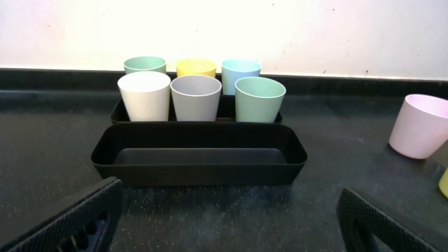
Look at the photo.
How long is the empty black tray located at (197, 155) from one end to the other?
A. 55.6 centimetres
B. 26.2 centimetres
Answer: B.
